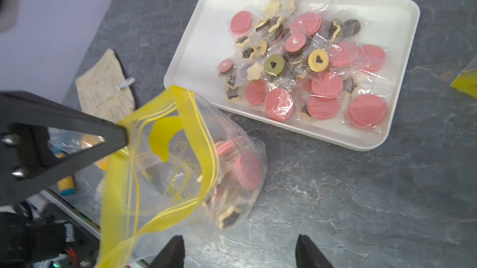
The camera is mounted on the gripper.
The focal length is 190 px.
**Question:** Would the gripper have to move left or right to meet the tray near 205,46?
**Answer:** left

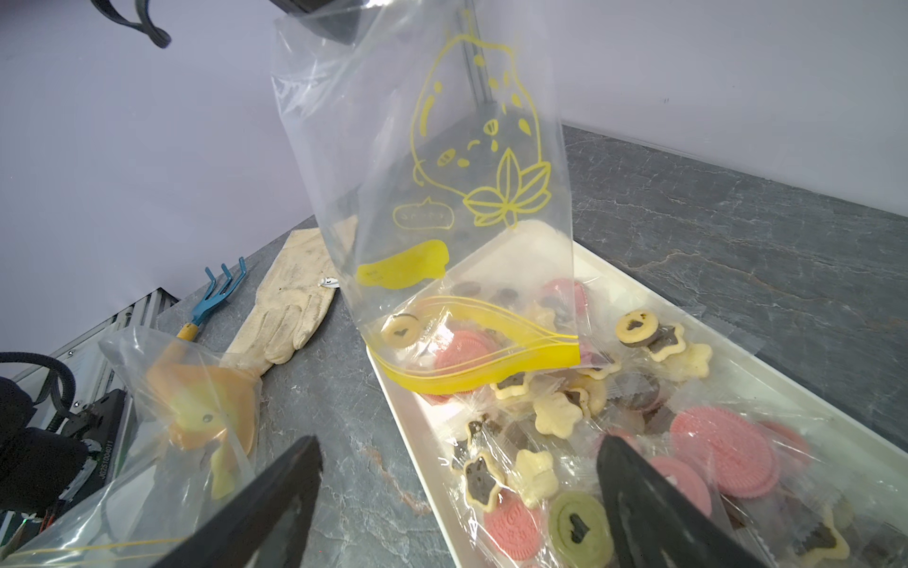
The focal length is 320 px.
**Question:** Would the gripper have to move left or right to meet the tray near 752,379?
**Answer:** right

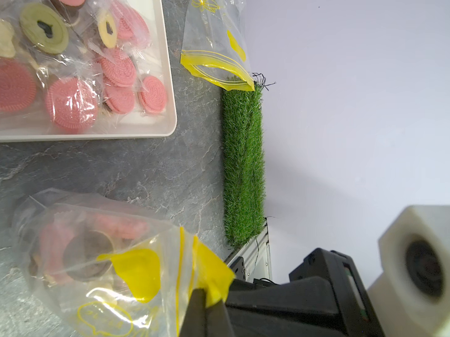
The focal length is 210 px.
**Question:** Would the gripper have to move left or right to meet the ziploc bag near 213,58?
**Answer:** right

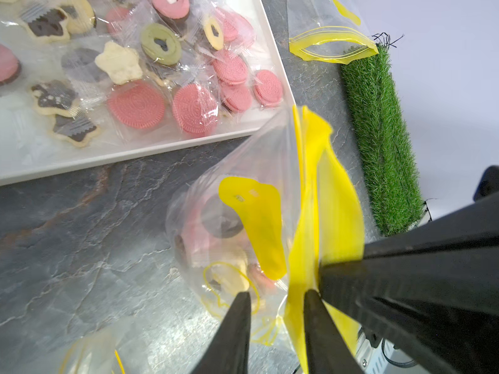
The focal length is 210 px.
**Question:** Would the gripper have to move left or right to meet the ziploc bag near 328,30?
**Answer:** right

